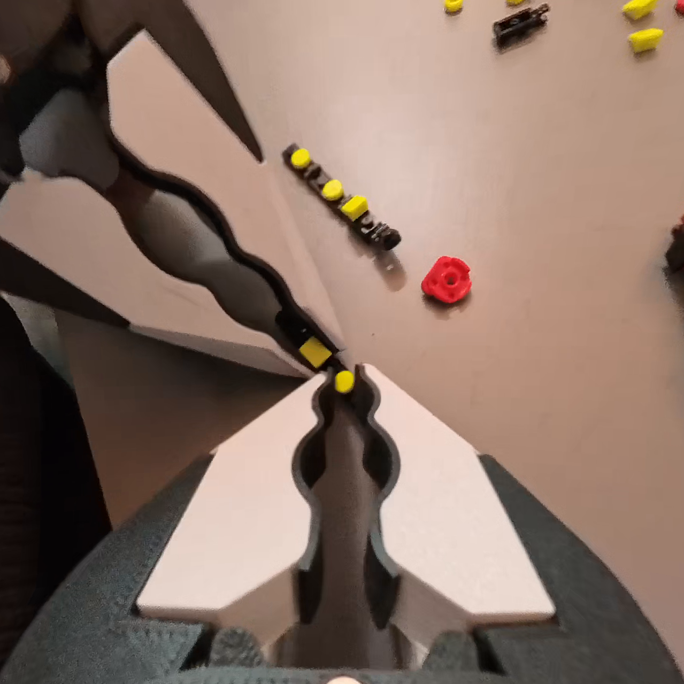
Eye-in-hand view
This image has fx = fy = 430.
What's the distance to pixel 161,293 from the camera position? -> 5.2 inches
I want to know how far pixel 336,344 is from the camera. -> 6.1 inches
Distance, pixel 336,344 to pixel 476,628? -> 4.3 inches
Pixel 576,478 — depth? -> 5.2 inches
